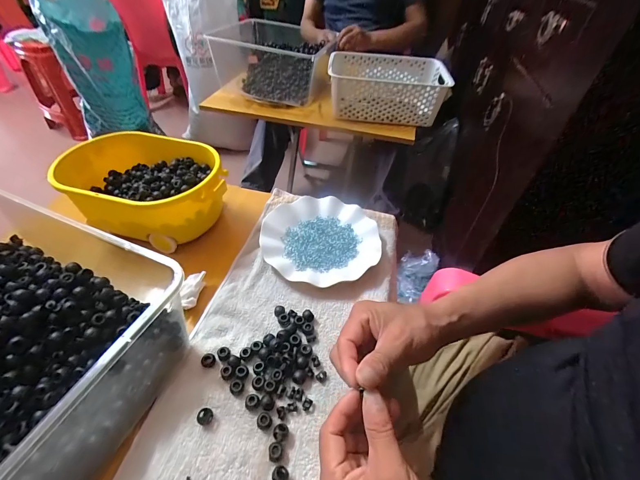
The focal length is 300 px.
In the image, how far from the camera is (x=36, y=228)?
0.805m

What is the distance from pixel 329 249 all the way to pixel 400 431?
0.267 metres

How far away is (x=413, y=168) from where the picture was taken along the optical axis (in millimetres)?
1289

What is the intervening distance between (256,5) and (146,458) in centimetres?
203.8

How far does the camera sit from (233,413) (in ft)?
1.039

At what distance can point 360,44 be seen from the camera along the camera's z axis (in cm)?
119.7

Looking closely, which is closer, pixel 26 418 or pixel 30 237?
pixel 26 418

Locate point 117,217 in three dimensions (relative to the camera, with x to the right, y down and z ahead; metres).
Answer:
(-0.288, -0.032, 0.428)

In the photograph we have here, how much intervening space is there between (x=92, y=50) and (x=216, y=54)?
45.9cm

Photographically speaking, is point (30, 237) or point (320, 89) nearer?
point (30, 237)

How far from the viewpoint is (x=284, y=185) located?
5.341 ft

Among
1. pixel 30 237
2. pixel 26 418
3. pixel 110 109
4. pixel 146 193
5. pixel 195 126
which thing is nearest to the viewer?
pixel 26 418

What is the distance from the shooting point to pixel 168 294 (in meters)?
0.254

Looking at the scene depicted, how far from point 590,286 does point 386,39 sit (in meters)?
1.268

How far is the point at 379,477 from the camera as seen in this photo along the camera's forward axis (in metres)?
0.221

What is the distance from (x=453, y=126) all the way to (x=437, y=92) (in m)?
0.539

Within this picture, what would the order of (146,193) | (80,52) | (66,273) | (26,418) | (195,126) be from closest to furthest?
(26,418), (66,273), (146,193), (80,52), (195,126)

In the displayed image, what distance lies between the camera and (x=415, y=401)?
0.414m

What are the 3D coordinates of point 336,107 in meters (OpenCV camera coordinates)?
(0.043, -0.345, 0.784)

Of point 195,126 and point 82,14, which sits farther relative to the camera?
point 195,126

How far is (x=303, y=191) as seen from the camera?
65.99 inches

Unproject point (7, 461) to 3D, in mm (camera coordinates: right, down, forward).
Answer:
(-180, 127, 173)

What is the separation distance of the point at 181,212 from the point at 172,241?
5.9 cm
